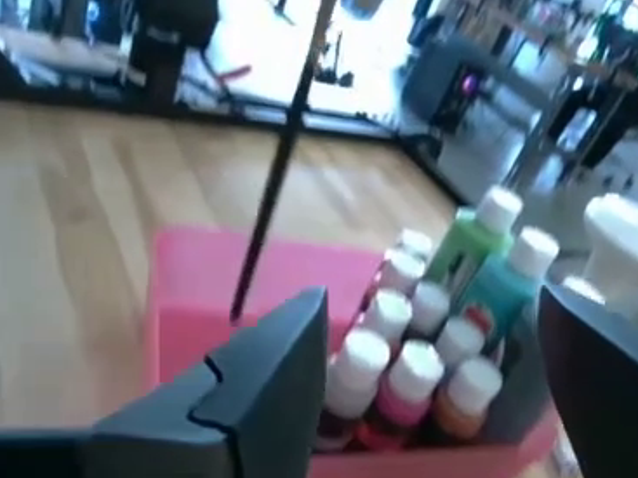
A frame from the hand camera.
Horizontally in the image, which side of the green bottle located at 471,244 is the gripper on?
Left
Tell me: right or left, which direction moves the gripper toward the teal bottle located at 498,292?
Right
